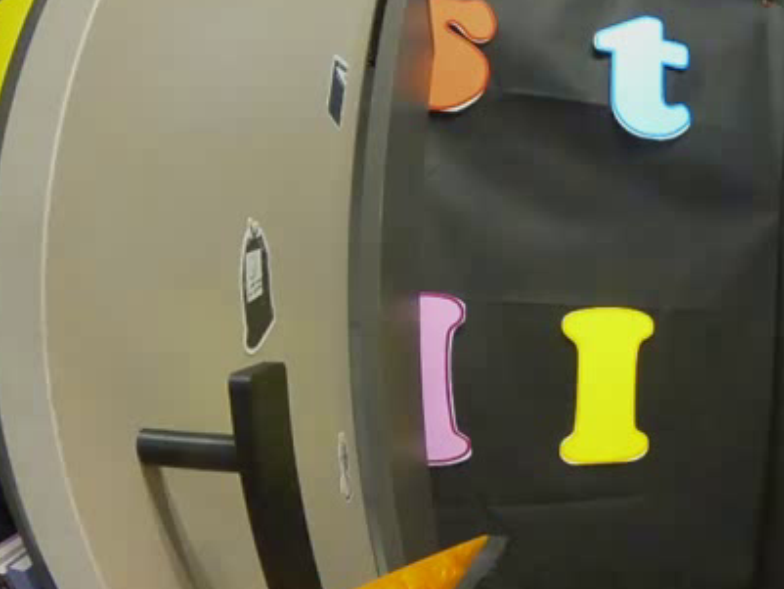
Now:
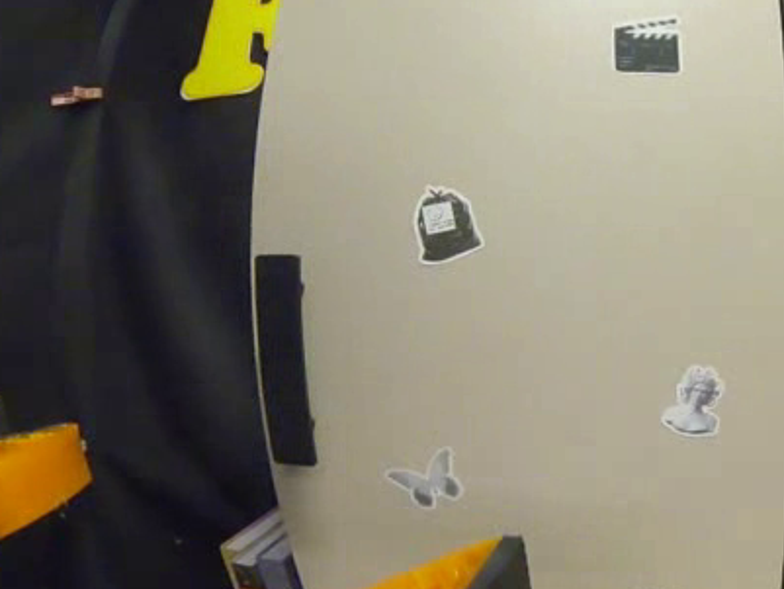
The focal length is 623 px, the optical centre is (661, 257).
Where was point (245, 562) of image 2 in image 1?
out of view
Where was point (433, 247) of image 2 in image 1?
moved
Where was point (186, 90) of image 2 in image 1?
out of view
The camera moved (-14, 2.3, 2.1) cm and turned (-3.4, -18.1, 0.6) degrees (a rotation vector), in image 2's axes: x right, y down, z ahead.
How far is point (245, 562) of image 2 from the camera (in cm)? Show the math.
Same point in image 1: out of view, so can't triangulate
Depth by eye ≈ 39.7 cm
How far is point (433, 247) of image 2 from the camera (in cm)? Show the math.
Same point in image 1: it moved, so can't triangulate
Depth by eye ≈ 29.4 cm
